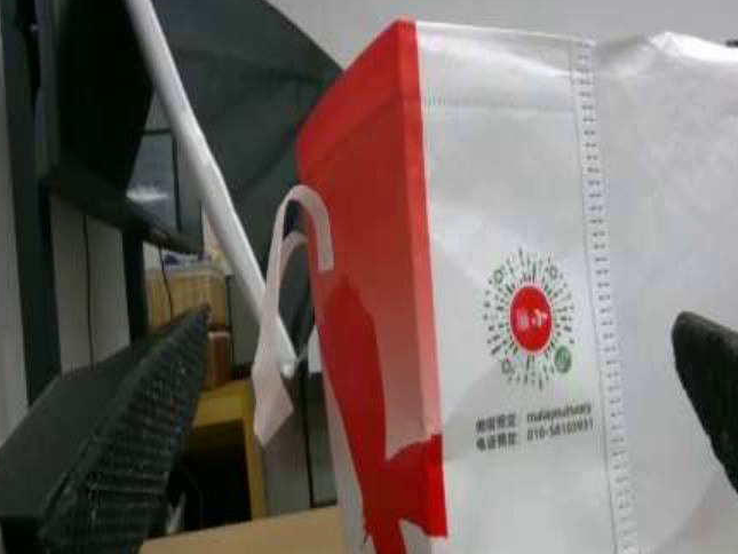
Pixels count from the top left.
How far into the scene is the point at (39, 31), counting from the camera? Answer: 84.1 cm.
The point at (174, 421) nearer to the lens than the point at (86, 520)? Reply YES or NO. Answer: NO.
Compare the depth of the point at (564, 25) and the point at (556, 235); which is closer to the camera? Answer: The point at (556, 235).
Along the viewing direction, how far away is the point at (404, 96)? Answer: 23.0 cm.
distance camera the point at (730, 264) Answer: 26.9 cm.
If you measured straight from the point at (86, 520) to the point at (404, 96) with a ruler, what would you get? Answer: 18.0 cm.
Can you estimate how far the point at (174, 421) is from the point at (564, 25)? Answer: 269.6 cm.
